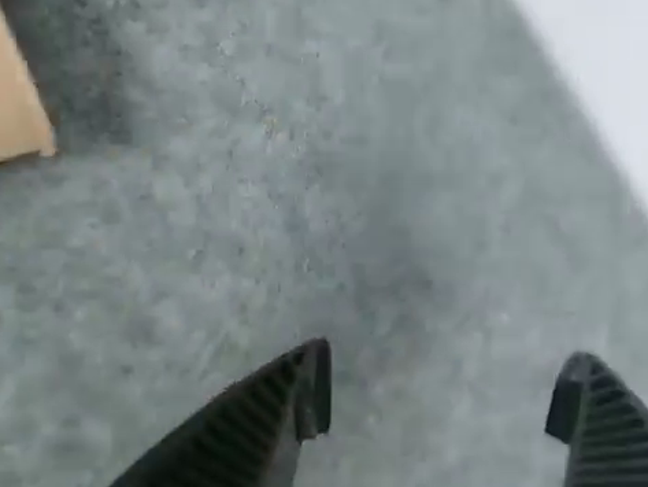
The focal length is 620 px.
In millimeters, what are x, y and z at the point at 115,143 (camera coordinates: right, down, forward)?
(-70, -34, 219)

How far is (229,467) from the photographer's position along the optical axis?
93 millimetres

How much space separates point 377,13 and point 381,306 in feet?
0.428

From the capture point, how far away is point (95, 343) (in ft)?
0.711

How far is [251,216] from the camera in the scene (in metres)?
0.245

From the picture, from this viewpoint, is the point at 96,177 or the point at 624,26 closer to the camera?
the point at 96,177

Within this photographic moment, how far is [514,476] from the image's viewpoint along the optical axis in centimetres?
32.3

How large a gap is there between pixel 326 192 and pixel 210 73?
6.5 cm

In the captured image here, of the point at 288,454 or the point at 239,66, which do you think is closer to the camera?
the point at 288,454

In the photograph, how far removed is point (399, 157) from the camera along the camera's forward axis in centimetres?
28.2

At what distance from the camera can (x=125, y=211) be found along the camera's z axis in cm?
22.1

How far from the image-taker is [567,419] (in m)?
0.111

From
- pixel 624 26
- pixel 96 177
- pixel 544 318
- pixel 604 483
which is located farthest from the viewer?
pixel 544 318

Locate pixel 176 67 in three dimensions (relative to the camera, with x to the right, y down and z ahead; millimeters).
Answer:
(-53, -63, 230)

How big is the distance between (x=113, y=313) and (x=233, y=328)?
0.044 meters

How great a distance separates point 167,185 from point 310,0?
0.098 m

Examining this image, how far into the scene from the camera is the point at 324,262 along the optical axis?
263mm

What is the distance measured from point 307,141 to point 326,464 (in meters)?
0.137

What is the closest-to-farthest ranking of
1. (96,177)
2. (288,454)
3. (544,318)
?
(288,454)
(96,177)
(544,318)

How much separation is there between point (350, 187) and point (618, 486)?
0.640 feet

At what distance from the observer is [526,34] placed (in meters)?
0.326

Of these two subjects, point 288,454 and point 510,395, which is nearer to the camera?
point 288,454

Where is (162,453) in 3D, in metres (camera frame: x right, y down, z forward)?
(-0.024, 0.031, 0.094)
